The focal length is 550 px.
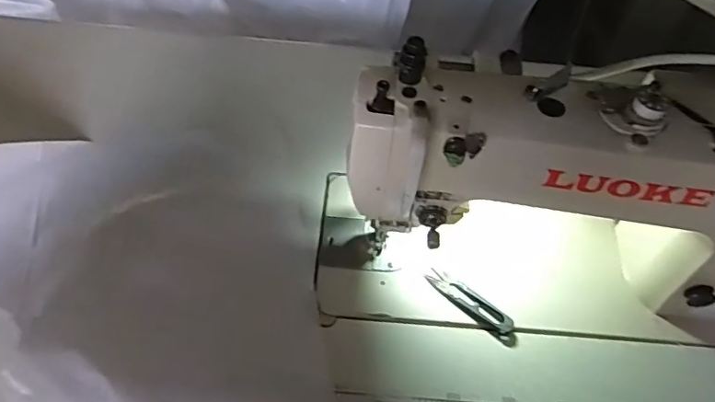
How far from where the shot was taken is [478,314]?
22.13 inches

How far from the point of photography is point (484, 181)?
43.5 cm

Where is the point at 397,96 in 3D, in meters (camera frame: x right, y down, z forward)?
(0.030, -0.079, 0.417)

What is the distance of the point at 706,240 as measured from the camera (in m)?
0.483

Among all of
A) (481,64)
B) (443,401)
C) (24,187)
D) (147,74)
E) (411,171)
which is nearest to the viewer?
(411,171)

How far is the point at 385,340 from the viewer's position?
549mm

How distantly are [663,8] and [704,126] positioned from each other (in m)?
1.100

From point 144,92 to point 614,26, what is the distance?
1297mm

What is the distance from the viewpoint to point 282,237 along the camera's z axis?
59.6cm

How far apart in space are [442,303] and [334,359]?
0.124m

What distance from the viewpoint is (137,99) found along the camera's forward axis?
2.276ft

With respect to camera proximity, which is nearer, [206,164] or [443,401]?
[443,401]

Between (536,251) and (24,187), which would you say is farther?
(536,251)

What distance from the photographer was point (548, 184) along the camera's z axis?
42.9 cm

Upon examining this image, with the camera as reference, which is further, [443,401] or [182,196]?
[182,196]

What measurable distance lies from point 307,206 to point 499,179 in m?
0.256

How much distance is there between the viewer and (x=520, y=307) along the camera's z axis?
0.747 m

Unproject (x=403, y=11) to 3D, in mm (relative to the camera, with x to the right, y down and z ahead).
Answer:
(86, -354, 1034)

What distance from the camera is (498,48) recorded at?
4.311 feet

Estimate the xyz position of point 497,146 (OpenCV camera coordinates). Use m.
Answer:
(0.105, -0.041, 0.415)

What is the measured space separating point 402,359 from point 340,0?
0.739 metres

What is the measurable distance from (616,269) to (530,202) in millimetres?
247

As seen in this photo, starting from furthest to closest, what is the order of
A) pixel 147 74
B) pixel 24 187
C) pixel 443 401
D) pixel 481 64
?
1. pixel 147 74
2. pixel 24 187
3. pixel 443 401
4. pixel 481 64
